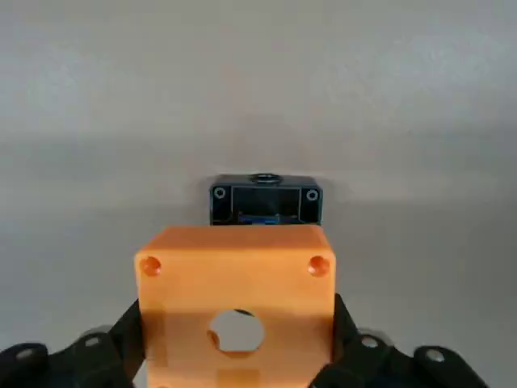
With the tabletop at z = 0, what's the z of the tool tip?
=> around 8.1 cm
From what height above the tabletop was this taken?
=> around 21.9 cm
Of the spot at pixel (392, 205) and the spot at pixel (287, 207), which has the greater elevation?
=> the spot at pixel (287, 207)
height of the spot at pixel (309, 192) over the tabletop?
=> around 3.0 cm
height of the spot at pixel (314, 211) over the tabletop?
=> around 3.1 cm
